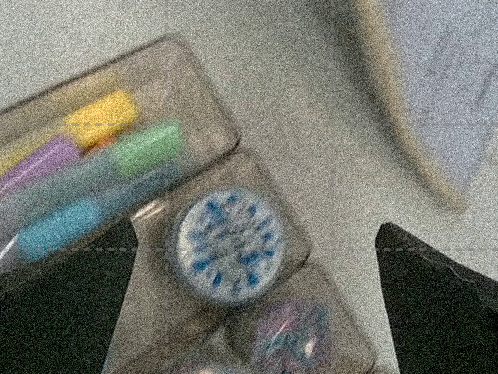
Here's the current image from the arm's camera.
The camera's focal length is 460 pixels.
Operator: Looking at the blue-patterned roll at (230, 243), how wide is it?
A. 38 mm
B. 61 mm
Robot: B
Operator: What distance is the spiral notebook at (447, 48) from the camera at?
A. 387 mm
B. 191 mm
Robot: A
